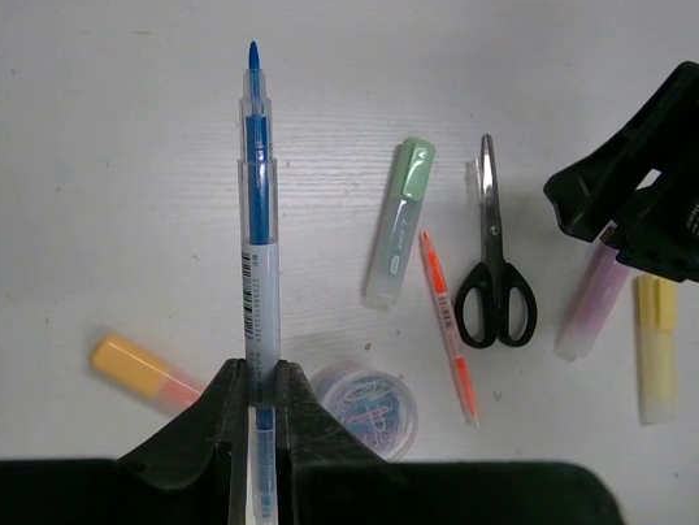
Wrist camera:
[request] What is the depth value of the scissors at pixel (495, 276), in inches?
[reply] Its depth is about 14.4 inches.
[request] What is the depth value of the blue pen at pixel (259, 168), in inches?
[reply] Its depth is about 4.9 inches.
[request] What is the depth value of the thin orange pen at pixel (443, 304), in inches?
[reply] Its depth is about 14.1 inches.
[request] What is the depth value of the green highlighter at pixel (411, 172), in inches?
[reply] Its depth is about 13.6 inches.
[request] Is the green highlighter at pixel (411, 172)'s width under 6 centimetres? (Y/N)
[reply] Y
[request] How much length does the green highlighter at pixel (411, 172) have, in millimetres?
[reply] I'd guess 119 millimetres.
